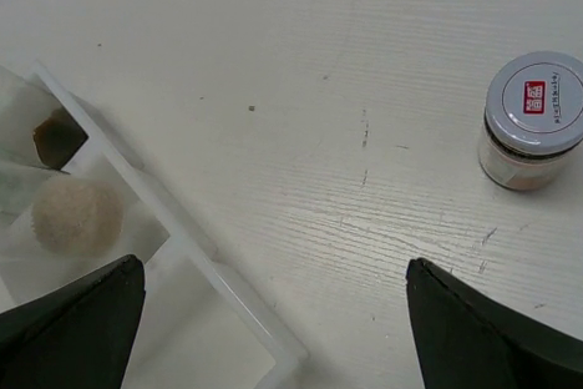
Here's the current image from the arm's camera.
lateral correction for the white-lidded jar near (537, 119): Right
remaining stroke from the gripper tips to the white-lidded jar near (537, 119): 140 mm
